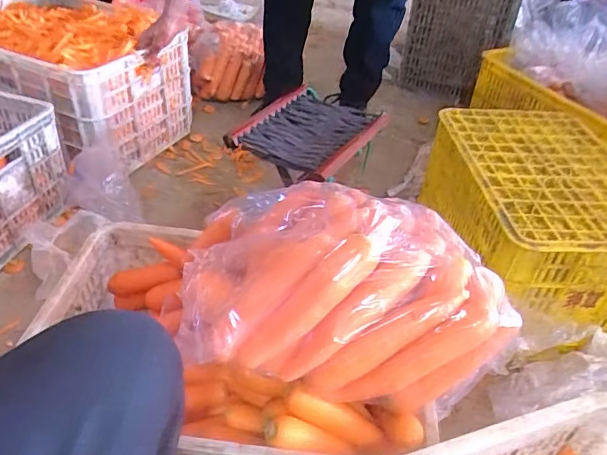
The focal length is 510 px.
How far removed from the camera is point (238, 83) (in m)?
1.81

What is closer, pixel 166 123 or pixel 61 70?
pixel 61 70

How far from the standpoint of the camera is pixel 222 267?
592 millimetres

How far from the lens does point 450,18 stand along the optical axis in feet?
5.94

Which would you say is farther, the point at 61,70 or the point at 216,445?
the point at 61,70

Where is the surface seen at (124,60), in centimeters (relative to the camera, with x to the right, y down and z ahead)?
(-44.2, -41.3, 126.6)

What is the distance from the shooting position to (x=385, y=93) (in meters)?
2.02

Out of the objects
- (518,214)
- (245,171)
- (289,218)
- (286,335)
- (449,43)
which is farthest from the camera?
(449,43)

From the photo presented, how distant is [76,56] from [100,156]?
26.8 centimetres

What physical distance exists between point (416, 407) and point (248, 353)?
210mm

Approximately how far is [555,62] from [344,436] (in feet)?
4.43

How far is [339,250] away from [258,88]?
1351 mm

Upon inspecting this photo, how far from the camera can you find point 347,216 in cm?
60.5

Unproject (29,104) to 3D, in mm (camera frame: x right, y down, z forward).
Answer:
(-630, -284, 1178)

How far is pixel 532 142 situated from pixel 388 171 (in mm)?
582

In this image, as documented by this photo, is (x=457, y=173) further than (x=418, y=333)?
Yes

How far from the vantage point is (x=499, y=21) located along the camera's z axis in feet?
5.82

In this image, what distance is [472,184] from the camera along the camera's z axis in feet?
3.40

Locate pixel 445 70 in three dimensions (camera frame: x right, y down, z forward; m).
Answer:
(0.543, -0.600, 1.955)

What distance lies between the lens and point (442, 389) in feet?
1.93

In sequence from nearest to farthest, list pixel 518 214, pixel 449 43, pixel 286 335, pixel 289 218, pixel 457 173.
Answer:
pixel 286 335 < pixel 289 218 < pixel 518 214 < pixel 457 173 < pixel 449 43

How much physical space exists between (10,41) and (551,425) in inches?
62.49

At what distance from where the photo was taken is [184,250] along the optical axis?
84.6 centimetres
